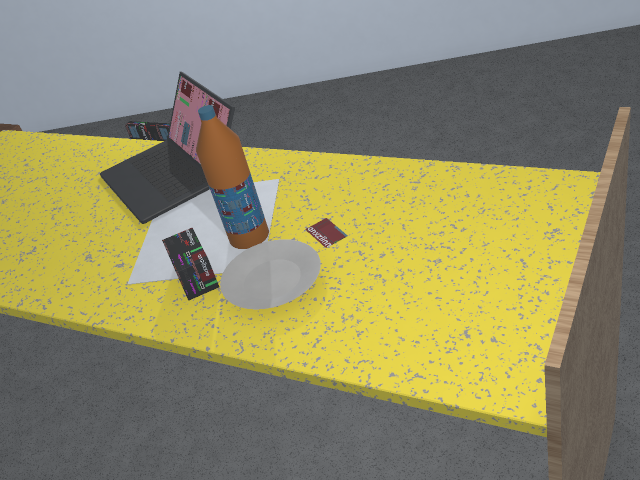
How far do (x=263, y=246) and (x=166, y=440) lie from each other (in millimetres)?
1002

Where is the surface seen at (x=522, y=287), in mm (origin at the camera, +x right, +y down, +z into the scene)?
(356, 84, 1323)

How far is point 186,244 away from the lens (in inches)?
59.10

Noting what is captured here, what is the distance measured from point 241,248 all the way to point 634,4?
2.86 m

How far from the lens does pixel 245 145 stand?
11.650ft

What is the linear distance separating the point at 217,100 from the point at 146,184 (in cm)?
27.5

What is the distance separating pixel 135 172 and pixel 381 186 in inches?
25.79

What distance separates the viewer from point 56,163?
205.8 centimetres

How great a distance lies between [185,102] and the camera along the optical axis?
1.91m

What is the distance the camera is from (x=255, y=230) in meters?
1.56

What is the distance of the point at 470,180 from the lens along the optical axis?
1.60m

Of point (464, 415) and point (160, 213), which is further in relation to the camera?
point (160, 213)

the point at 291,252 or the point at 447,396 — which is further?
the point at 291,252

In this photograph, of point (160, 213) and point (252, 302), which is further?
point (160, 213)

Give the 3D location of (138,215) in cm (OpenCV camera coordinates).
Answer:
(-42.1, -5.7, 174.4)

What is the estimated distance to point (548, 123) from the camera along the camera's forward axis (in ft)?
10.36

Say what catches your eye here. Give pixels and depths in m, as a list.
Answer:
- bottle (230, 181): 1.472 m
- box (190, 263): 1.450 m

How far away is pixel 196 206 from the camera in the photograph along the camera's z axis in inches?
68.58
